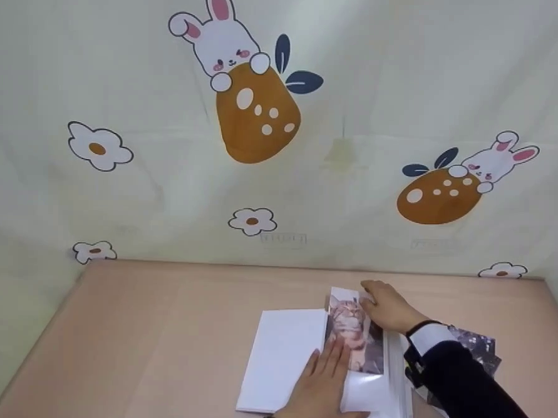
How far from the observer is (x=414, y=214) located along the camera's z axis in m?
0.54

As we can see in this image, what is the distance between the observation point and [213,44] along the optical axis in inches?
15.12

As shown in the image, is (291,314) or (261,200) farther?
(291,314)

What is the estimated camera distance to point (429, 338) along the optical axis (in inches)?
16.83

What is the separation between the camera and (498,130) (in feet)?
1.32

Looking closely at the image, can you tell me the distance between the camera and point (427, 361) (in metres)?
0.42

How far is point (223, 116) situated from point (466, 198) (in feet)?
1.29

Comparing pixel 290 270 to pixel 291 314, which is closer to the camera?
pixel 291 314

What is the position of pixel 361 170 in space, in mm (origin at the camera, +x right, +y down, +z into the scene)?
(126, -60, 488)

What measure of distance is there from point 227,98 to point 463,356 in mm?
452

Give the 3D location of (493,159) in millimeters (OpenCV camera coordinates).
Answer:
(309, -71, 440)

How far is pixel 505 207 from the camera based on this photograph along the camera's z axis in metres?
0.50

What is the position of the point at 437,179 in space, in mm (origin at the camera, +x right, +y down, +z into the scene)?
(245, -46, 483)

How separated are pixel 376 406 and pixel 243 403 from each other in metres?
0.21

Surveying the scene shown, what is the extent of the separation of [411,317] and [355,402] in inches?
6.04

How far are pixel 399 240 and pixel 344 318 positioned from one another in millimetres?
180

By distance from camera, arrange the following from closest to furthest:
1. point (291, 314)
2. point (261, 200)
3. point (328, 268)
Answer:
1. point (261, 200)
2. point (291, 314)
3. point (328, 268)

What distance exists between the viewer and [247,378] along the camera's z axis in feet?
1.85

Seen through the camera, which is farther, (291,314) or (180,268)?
(180,268)

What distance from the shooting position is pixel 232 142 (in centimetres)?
45.3

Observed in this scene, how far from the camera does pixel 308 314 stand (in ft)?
2.10

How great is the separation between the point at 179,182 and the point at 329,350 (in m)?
0.37

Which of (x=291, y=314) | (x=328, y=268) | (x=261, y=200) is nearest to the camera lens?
(x=261, y=200)
